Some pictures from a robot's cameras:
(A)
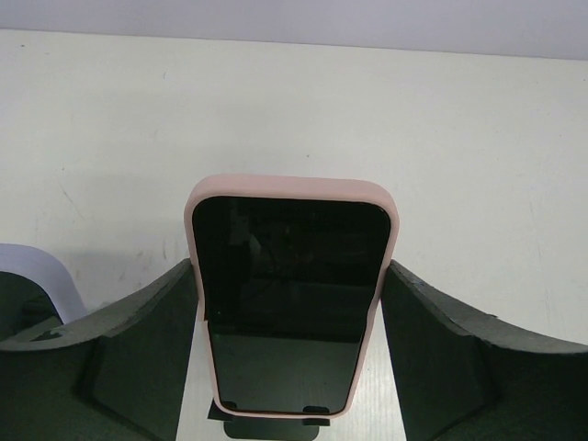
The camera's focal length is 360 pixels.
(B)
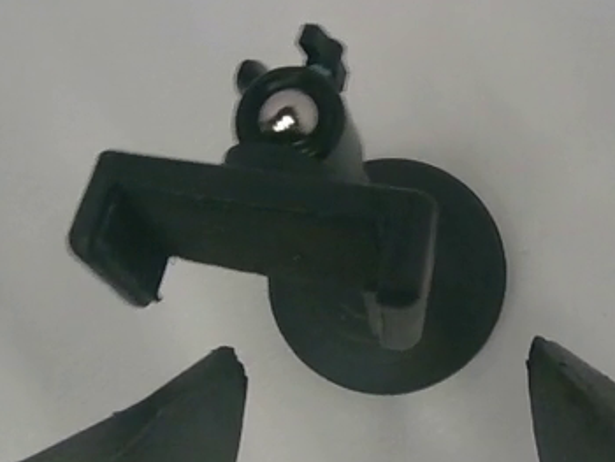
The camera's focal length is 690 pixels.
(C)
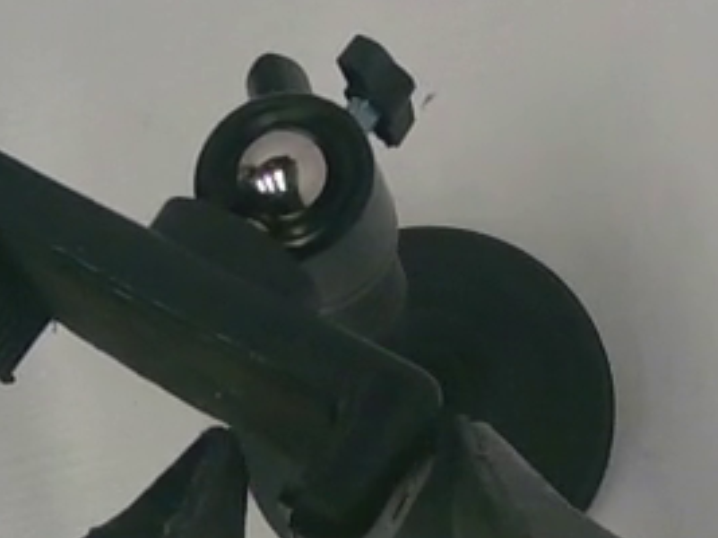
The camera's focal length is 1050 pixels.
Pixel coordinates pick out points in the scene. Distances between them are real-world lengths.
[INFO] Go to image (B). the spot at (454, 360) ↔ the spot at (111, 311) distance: 17.2 centimetres
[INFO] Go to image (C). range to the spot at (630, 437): 30.4 centimetres
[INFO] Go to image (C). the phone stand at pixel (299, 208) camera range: 15.0 centimetres
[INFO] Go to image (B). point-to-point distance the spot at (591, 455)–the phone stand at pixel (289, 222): 7.3 centimetres
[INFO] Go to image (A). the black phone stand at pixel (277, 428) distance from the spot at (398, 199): 21.3 centimetres
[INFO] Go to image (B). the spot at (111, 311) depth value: 35.4 centimetres
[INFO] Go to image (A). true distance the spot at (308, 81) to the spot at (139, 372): 33.6 centimetres
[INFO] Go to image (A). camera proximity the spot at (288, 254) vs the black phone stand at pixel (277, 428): the spot at (288, 254)
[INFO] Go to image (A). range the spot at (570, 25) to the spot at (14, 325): 56.2 centimetres
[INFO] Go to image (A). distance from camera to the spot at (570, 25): 35.2 centimetres
